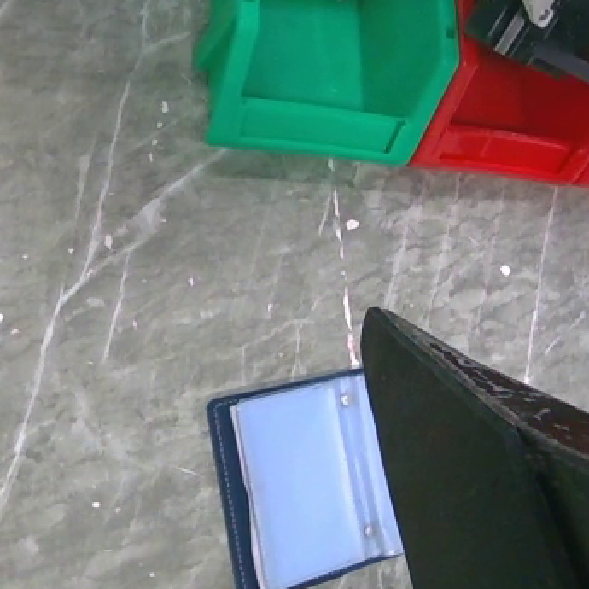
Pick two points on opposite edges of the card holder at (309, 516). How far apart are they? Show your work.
Physical span: about 10.2 cm
Edge pixels: (278, 386), (322, 581)
Apparent span = sqrt((322 - 278)^2 + (581 - 386)^2) = 200 px
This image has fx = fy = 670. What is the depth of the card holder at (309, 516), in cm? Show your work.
Distance = focal length * physical span / apparent span = 670 * 10.2 / 200 = 34.2 cm
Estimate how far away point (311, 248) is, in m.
0.385
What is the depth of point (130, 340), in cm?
34.4
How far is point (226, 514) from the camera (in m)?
0.342
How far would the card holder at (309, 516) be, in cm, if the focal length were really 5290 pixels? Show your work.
Distance = focal length * physical span / apparent span = 5290 * 10.2 / 200 = 269.8 cm
